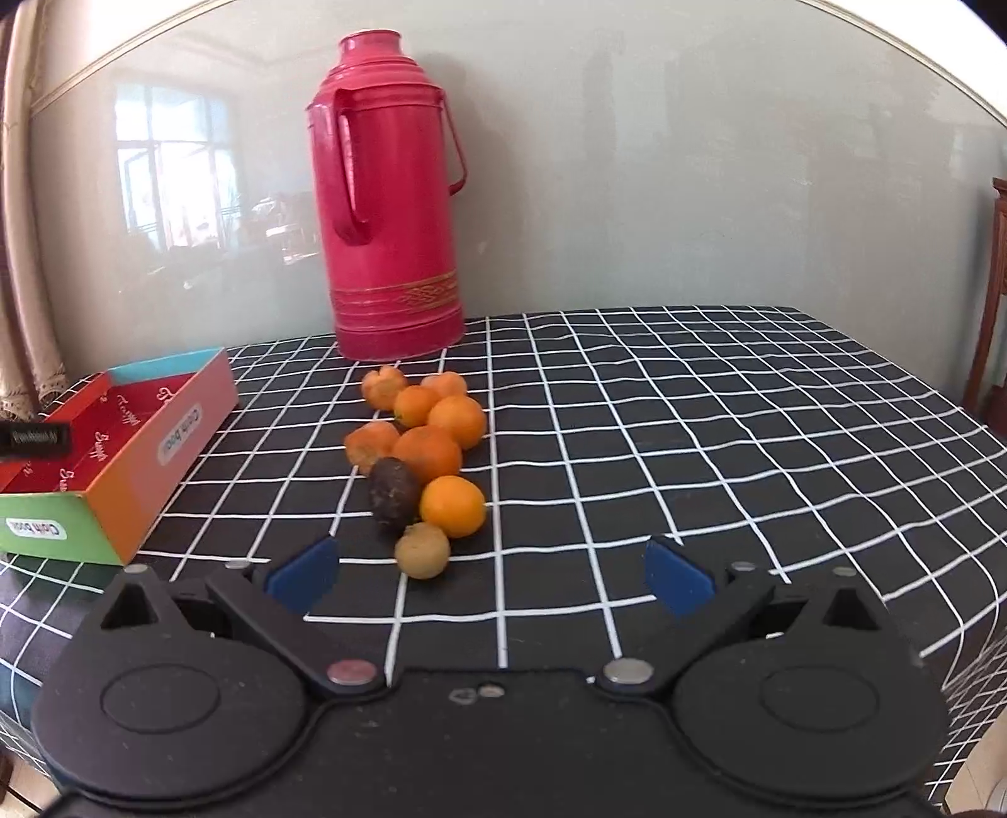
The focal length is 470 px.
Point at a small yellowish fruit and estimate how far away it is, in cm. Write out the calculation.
Pixel: (423, 549)
Edges: (414, 524), (431, 578)
Apparent span = √((431 - 414)² + (578 - 524)²) = 57 px
True span ≈ 2.6 cm
Depth = focal length × true span / apparent span = 470 × 2.6 / 57 = 21.4 cm
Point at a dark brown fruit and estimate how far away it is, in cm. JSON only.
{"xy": [394, 491], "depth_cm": 22.6}
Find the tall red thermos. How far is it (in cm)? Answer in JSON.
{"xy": [394, 208], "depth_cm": 40.1}
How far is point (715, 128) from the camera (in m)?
0.476
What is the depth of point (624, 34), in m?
0.419
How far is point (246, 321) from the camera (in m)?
0.580
